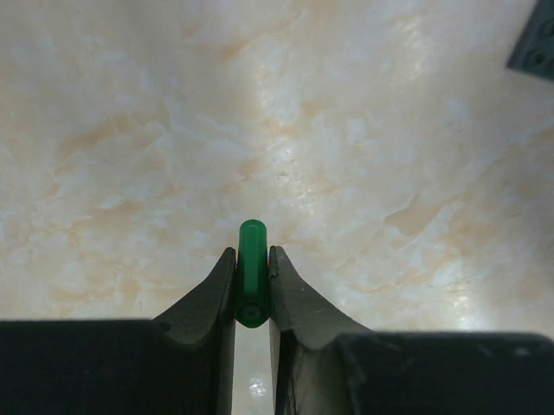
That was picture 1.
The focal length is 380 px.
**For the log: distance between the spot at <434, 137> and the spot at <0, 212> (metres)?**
0.291 metres

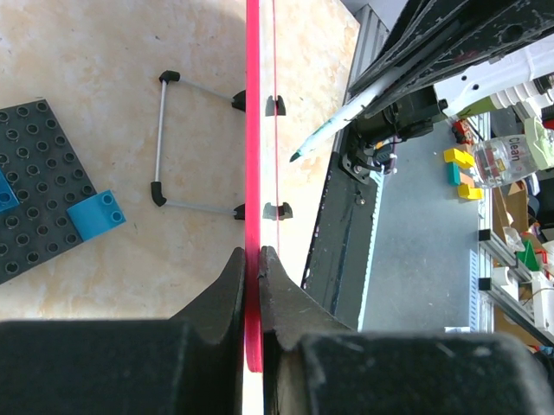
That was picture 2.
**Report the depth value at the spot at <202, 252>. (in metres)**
0.404 metres, roughly.

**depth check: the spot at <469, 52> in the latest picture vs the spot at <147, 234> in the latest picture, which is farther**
Probably the spot at <147, 234> in the latest picture.

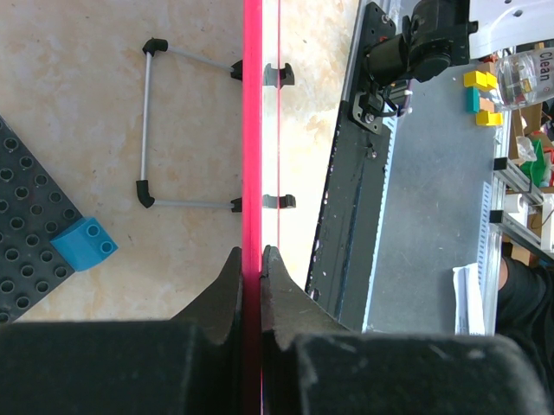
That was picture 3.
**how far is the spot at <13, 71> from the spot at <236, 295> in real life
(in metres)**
The distance is about 0.290 metres.

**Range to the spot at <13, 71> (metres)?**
Looks like 0.272 metres.

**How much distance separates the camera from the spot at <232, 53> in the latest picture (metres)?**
About 0.411 metres from the camera.

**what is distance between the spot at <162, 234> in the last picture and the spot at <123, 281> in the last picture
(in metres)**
Estimated: 0.054 metres.

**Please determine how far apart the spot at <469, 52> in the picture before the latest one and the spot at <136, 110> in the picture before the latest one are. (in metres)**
roughly 0.310 metres

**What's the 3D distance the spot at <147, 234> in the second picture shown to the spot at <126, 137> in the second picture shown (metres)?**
The distance is about 0.101 metres.

